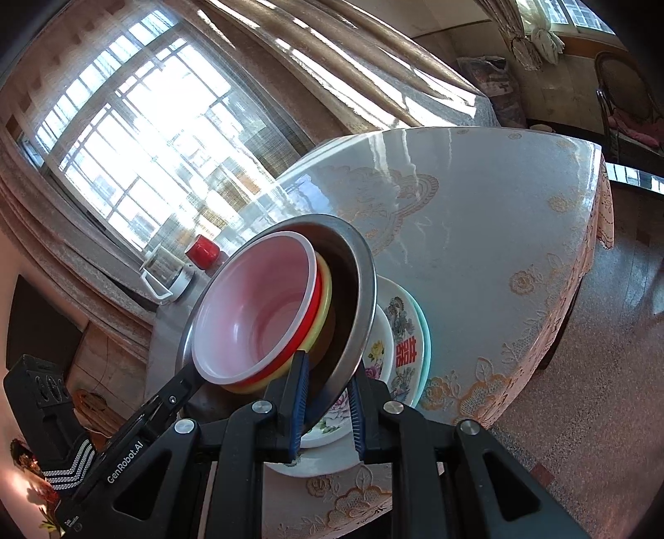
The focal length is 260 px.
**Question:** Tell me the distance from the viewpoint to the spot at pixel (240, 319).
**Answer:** It's roughly 0.194 m from the lens.

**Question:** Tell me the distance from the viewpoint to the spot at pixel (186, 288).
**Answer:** It's roughly 0.743 m from the lens.

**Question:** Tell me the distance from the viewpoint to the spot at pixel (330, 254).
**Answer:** It's roughly 0.150 m from the lens.

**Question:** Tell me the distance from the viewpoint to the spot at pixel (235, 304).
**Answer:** It's roughly 0.194 m from the lens.

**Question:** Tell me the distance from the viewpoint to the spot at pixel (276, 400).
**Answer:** It's roughly 0.083 m from the lens.

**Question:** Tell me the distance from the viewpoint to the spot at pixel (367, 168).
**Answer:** It's roughly 0.494 m from the lens.

